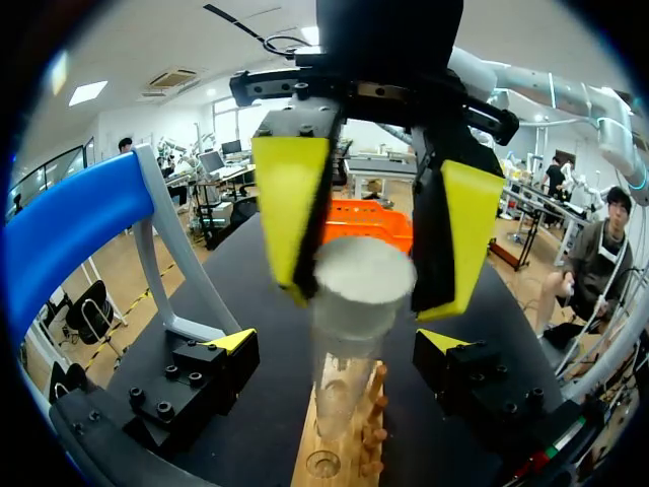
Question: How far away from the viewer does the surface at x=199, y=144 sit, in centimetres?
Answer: 220.6 cm

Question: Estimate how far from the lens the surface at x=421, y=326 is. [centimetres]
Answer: 29.6 cm

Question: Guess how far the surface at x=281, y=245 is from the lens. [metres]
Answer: 0.068 m

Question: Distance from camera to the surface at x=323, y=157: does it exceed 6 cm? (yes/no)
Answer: yes

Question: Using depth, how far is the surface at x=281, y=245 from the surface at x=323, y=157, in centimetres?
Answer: 3.5 cm

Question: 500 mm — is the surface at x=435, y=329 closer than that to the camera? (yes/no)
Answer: yes

